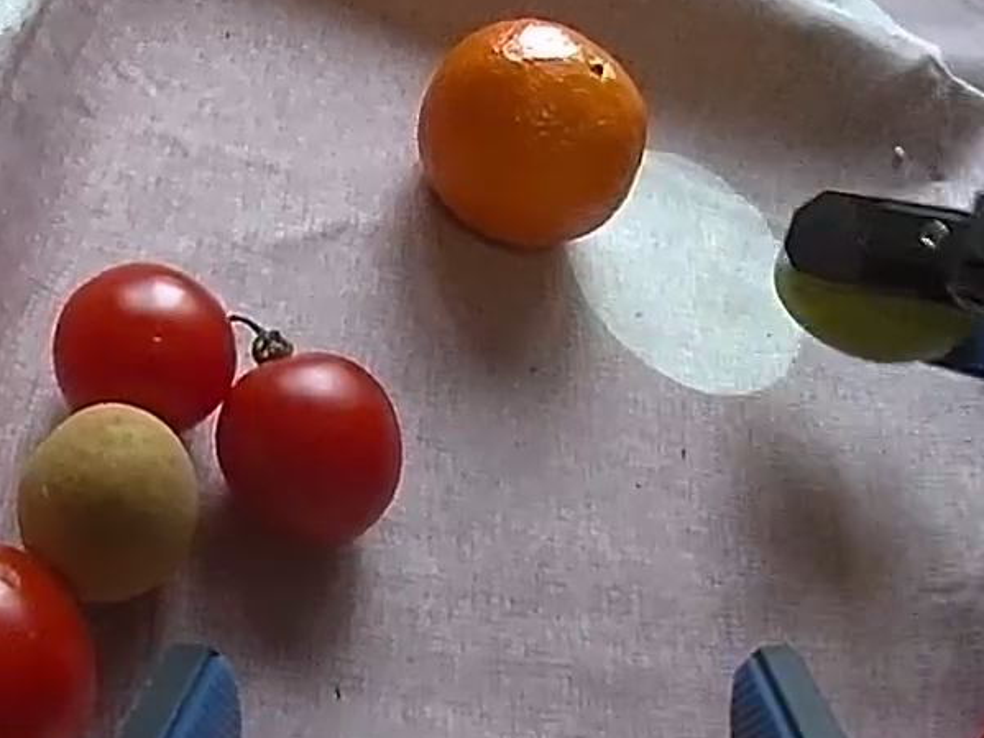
Prompt: If the smaller green fruit @ column 109, row 484 tows the orange @ column 529, row 127 behind it, which way is the pair heading in the image, left or right?
Response: left

Prompt: If the wrist camera were aimed at the orange @ column 529, row 127, which way should it pan to aim at the smaller green fruit @ column 109, row 484, right or left?
Response: left

Prompt: If this were one lens of a stereo pair, which would show the smaller disparity between left and right images: the smaller green fruit @ column 109, row 484 or the orange @ column 529, row 127?
Response: the orange

